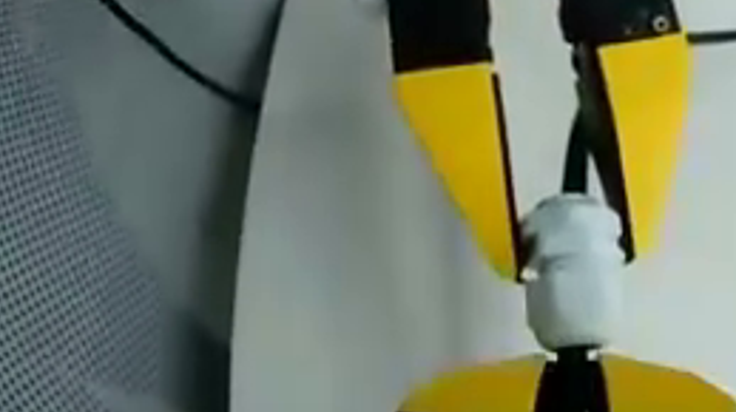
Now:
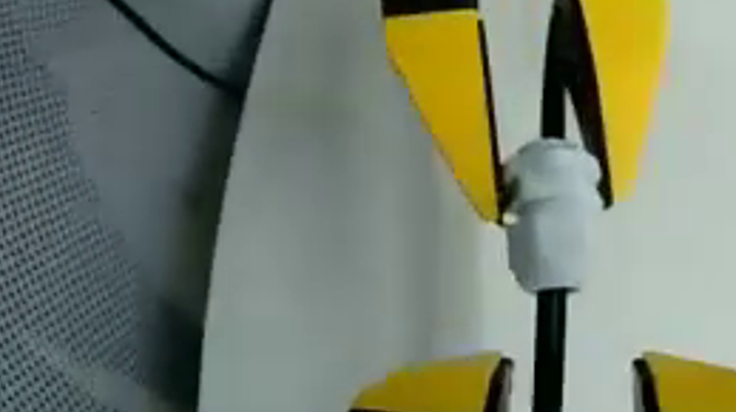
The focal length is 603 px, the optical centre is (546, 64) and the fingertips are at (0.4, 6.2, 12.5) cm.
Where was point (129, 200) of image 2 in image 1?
[147, 214]
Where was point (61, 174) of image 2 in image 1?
[78, 190]
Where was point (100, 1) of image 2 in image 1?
[113, 20]
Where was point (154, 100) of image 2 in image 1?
[169, 117]
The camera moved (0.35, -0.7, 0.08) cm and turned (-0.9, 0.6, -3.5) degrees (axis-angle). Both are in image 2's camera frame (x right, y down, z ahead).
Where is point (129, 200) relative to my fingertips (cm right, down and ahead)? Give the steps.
Same point in image 1: (147, 214)
Lens distortion: too large to triangulate
Depth: about 20.1 cm
Right of the camera: about -17.2 cm
Down from the camera: about 5.6 cm
Offset = (right, down, depth) - fingertips = (-17.2, 5.6, 20.1) - (0.4, 6.2, 12.5) = (-17.6, -0.6, 7.6) cm
If I closed now, would that point be between the fingertips? no
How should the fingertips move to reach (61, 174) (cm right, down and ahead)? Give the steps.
Same point in image 1: (78, 190)
Lens distortion: too large to triangulate
Depth: about 17.0 cm
Right of the camera: about -18.3 cm
Down from the camera: about 4.2 cm
Offset = (right, down, depth) - fingertips = (-18.3, 4.2, 17.0) - (0.4, 6.2, 12.5) = (-18.7, -2.0, 4.5) cm
If I closed now, would that point be between the fingertips? no
